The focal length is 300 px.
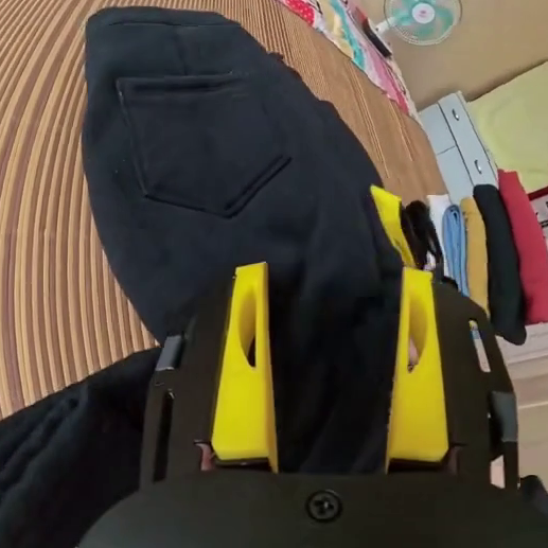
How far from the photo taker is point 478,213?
55.4 centimetres

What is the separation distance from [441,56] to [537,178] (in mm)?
1035

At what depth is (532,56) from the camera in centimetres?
120.0

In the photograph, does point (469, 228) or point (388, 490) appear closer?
point (388, 490)

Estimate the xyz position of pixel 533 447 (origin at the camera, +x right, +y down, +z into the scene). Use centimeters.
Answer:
(101.4, 73.5, 77.9)

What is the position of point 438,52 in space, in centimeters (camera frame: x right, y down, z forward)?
(92.8, -138.5, 134.3)

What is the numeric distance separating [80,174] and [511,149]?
2304 mm

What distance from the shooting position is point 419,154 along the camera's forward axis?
2.955 ft

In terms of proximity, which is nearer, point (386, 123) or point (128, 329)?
point (128, 329)

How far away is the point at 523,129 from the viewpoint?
1418 mm

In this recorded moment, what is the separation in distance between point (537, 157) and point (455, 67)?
0.836 m

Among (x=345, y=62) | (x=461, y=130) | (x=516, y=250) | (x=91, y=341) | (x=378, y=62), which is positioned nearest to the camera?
(x=91, y=341)

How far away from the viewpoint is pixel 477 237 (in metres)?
0.555

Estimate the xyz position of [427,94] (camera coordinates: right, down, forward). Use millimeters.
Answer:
(1039, -1308, 1721)

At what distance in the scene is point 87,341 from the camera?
0.171 meters

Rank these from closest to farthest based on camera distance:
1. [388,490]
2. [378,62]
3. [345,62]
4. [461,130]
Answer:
1. [388,490]
2. [345,62]
3. [378,62]
4. [461,130]

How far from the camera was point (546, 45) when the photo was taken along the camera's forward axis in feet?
3.511

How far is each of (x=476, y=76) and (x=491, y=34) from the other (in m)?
0.398

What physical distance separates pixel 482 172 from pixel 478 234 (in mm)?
1489

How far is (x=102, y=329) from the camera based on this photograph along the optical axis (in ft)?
0.590

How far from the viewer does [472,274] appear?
55.8cm

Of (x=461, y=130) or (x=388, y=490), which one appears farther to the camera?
(x=461, y=130)

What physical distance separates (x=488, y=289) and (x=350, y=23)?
110.6 cm
